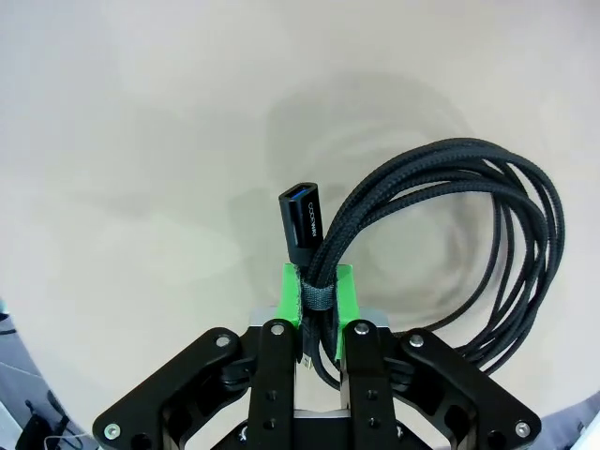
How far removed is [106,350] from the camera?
0.21 m

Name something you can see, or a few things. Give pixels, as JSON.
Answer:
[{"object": "coiled black cable", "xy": [487, 244]}]

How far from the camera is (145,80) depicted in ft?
0.47

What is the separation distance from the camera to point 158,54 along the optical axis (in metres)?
0.14

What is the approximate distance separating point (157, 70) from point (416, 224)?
0.15 meters

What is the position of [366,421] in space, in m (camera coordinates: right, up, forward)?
(0.016, -0.046, 0.072)

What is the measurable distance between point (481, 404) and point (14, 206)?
10.60 inches

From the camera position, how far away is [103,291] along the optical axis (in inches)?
7.60

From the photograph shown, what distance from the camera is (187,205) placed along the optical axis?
17.1cm

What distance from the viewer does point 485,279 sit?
184mm

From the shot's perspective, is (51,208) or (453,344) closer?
(51,208)

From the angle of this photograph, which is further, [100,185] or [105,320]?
[105,320]

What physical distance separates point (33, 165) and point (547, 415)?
0.51 meters

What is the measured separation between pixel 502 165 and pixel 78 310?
278mm

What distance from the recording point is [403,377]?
0.10 m

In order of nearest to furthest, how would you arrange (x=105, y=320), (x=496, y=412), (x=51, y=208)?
(x=496, y=412)
(x=51, y=208)
(x=105, y=320)

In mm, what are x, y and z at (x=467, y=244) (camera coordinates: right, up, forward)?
(95, -6, 178)

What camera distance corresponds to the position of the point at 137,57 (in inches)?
5.49
